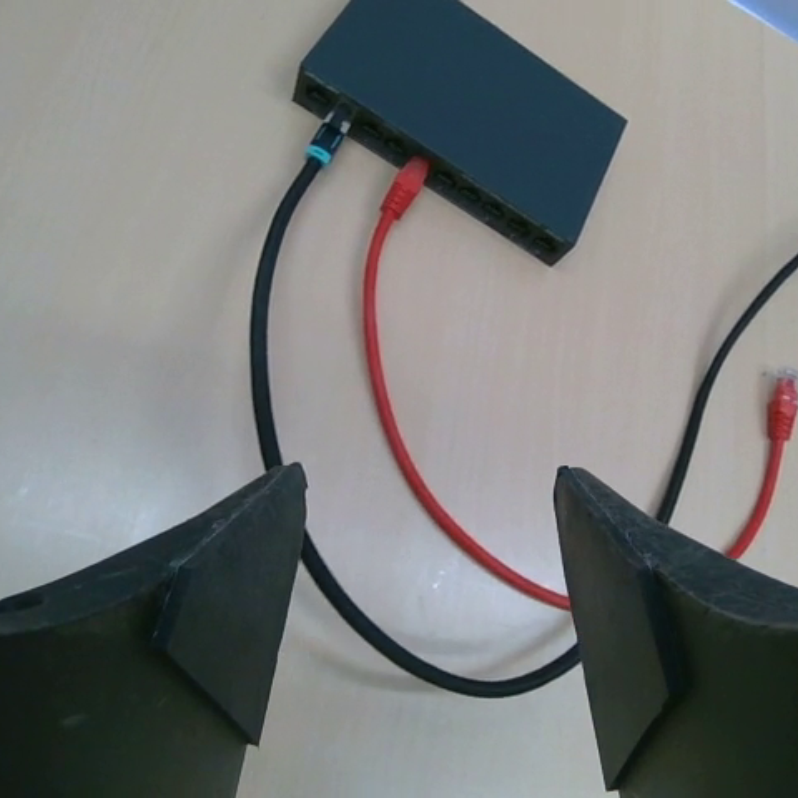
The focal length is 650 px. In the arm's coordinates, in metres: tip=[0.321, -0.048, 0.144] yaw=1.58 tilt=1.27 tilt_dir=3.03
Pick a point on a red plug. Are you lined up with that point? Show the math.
Red plug: at (408, 183)
Spot straight below the gripper: (322, 557)
Gap right in the picture ≈ 0.026 m
Gap up in the picture ≈ 0.179 m
Picture right, in the arm's axes = (cos(yaw), sin(yaw)) = (cos(1.58), sin(1.58)) = (-0.009, 1.000)
Picture up, in the arm's axes = (-sin(yaw), cos(yaw)) = (-1.000, -0.009)
Move = gap right · picture right + gap up · picture up = 0.026 · (-0.009, 1.000) + 0.179 · (-1.000, -0.009) = (-0.179, 0.024) m
Goal = tip + move = (0.321, -0.048) + (-0.179, 0.024) = (0.142, -0.024) m
Distance to move = √((-0.179)² + 0.024²) = 0.181 m
Lined up (within 0.02 m)? 0.181 ≥ 0.02, so no
